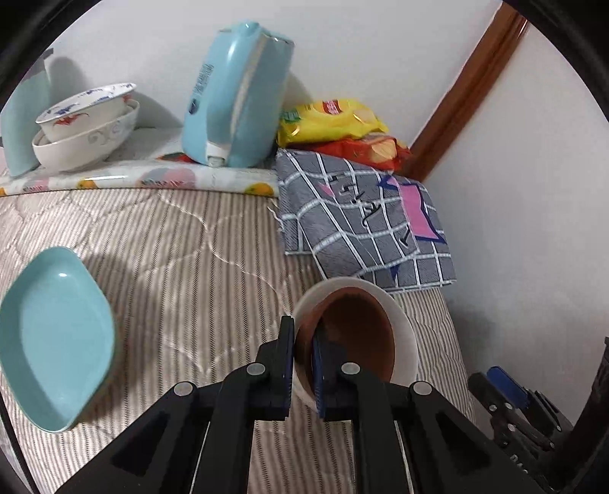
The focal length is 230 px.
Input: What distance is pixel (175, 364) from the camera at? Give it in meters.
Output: 0.16 meters
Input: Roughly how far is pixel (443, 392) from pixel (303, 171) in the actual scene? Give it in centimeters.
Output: 33 centimeters
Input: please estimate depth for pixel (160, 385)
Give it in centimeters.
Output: 15 centimeters
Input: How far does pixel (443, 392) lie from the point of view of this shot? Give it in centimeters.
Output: 23 centimeters
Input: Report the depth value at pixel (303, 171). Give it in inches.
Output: 10 inches
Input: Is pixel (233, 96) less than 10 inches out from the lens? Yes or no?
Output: yes
